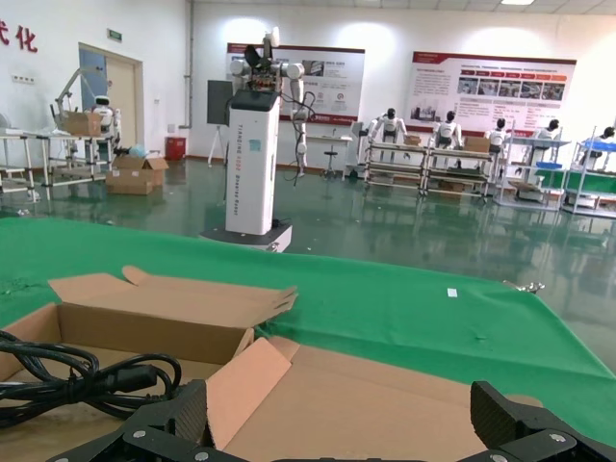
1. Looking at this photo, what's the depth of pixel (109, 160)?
500 centimeters
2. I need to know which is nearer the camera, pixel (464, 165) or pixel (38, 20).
pixel (38, 20)
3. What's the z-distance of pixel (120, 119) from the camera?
585 centimeters
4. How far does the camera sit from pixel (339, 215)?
445 centimeters
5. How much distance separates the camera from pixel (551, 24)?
573 centimeters
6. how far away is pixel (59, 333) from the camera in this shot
46 centimeters
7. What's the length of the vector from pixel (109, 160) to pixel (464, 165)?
515 centimeters
